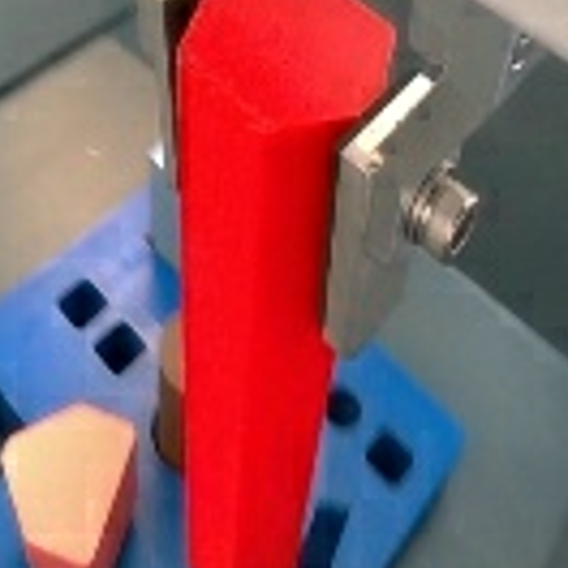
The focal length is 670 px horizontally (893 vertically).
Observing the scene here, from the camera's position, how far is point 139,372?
0.358 meters

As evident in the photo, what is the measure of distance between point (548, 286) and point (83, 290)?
310 mm

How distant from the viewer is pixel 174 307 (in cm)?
38.5

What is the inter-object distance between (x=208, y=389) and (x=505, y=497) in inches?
12.04

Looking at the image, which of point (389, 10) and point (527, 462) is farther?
point (389, 10)

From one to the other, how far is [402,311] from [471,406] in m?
0.070

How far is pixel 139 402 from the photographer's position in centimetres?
34.8

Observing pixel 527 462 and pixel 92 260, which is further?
pixel 527 462

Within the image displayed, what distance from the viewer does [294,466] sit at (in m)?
0.177

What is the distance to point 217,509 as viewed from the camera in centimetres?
18.6

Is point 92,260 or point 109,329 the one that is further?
point 92,260

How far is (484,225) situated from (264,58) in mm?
399

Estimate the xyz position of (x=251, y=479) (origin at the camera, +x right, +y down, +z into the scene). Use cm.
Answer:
(-0.8, 3.8, 17.1)

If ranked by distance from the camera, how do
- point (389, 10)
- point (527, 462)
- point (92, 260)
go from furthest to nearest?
point (389, 10)
point (527, 462)
point (92, 260)

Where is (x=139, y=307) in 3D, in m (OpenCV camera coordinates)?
(-0.082, 0.010, 0.381)

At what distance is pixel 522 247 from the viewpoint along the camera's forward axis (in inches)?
18.77

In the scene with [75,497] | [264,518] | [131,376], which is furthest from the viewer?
[131,376]

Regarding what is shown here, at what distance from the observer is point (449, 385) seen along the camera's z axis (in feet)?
1.484

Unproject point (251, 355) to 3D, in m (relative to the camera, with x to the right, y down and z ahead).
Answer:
(-0.007, 0.012, 0.144)

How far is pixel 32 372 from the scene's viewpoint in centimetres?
34.7

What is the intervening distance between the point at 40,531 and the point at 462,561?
0.244 meters

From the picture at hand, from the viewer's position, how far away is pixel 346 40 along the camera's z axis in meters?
0.123

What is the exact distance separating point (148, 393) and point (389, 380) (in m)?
0.135
